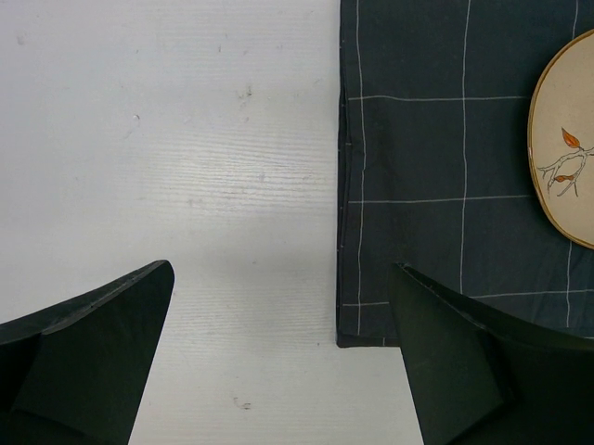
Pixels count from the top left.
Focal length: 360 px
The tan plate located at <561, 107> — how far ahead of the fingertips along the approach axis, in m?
0.199 m.
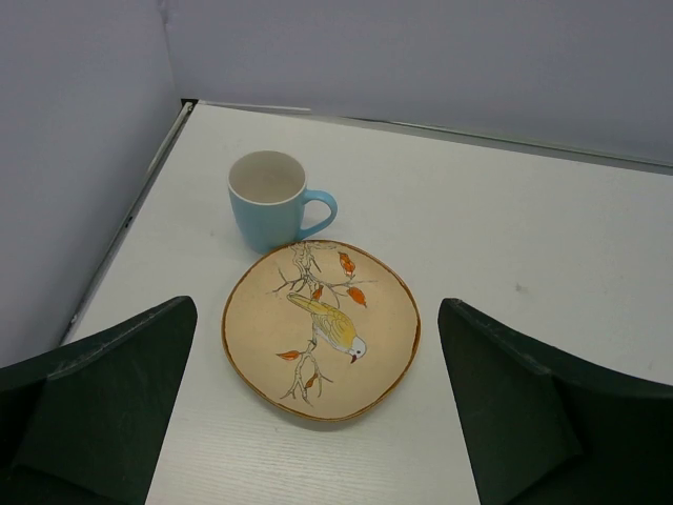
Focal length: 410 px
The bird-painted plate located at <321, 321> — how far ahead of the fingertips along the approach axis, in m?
0.142 m.
